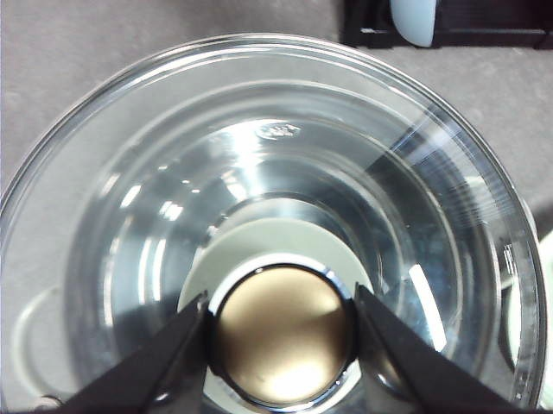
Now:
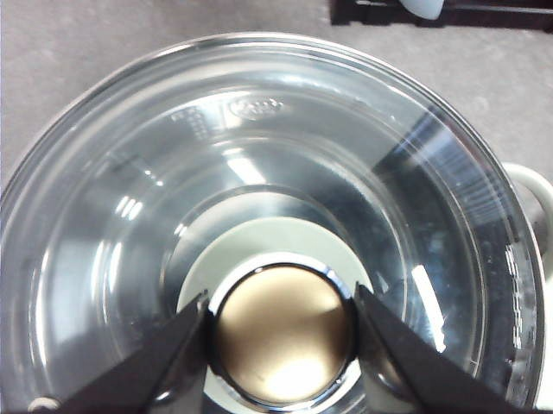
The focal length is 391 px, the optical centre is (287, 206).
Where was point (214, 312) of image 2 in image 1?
moved
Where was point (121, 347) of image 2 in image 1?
hidden
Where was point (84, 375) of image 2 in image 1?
hidden
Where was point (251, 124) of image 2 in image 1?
[273, 142]
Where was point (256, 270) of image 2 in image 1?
moved
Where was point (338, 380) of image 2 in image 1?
on the gripper
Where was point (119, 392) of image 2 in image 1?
on the gripper
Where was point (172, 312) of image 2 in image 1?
hidden
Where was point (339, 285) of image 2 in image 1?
moved
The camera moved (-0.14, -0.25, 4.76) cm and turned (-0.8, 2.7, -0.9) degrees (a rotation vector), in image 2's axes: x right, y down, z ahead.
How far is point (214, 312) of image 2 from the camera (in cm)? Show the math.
Match in image 1: it moved, so can't triangulate
Depth ≈ 11.4 cm
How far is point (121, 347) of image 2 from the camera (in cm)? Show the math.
Match in image 1: hidden, so can't triangulate
Depth ≈ 20.8 cm
